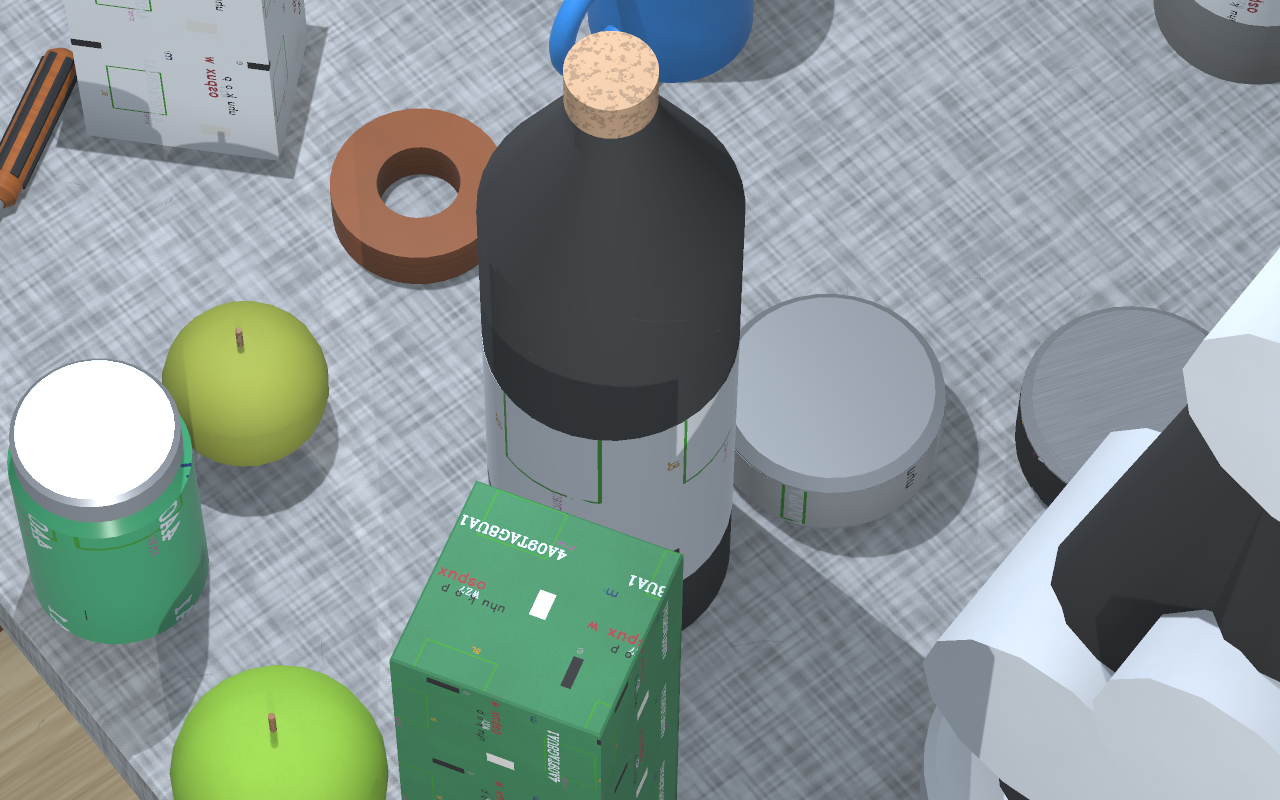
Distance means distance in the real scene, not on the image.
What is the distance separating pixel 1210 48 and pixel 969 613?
1.214 ft

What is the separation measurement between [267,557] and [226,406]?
0.204 ft

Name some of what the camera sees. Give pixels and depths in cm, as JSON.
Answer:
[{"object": "can", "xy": [835, 411], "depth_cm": 173.2}, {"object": "jar", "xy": [107, 501], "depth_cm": 163.1}]

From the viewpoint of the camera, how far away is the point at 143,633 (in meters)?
1.71

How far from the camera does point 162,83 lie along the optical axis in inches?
70.54

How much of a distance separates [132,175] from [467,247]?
13.8 centimetres

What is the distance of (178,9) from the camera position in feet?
5.73

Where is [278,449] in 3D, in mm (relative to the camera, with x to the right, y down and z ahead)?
(-132, 18, 1730)

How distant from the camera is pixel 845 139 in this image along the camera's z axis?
183.4 cm

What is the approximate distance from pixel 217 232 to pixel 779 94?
0.23m

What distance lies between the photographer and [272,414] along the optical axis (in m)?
1.72

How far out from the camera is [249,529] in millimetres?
1746

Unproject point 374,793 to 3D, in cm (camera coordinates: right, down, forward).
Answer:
(-9.2, 13.7, 164.2)

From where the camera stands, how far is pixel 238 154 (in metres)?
1.83

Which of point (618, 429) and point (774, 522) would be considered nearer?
point (618, 429)

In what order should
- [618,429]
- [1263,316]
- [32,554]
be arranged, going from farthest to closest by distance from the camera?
[32,554] > [618,429] > [1263,316]

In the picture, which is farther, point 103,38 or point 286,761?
point 103,38

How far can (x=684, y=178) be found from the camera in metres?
1.51
